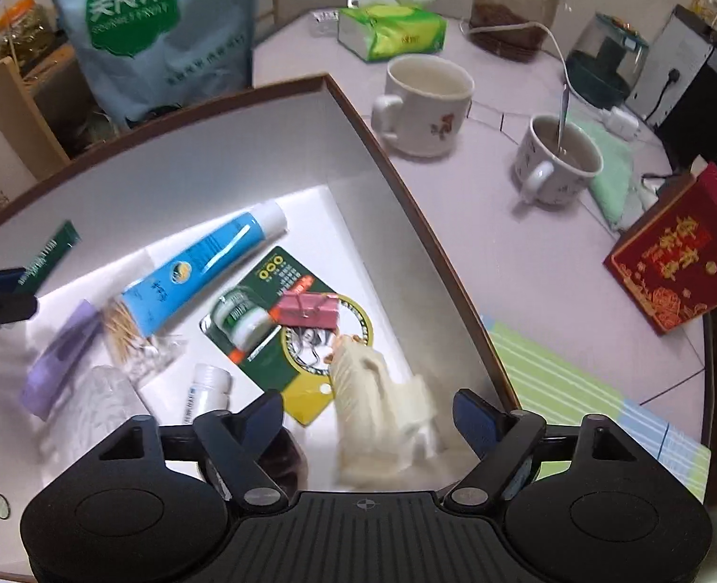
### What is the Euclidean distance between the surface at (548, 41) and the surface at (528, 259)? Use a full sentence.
Measured point to point, the surface at (548, 41) and the surface at (528, 259) are 50.2 cm apart.

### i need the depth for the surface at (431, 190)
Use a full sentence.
From the viewpoint of this photo, the surface at (431, 190) is 32.1 cm away.

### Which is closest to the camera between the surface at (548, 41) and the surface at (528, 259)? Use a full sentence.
Depth-wise, of the surface at (548, 41) and the surface at (528, 259), the nearer is the surface at (528, 259).

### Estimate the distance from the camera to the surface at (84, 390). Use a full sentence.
The depth of the surface at (84, 390) is 18.8 cm.

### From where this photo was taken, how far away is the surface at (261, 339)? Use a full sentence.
Along the camera's viewing axis, the surface at (261, 339) is 24.4 cm out.

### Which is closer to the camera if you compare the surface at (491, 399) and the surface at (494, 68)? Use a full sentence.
Weighing the surface at (491, 399) against the surface at (494, 68) for camera distance, the nearer is the surface at (491, 399).

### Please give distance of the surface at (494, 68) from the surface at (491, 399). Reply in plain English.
Straight-line distance, the surface at (494, 68) to the surface at (491, 399): 53.6 cm.

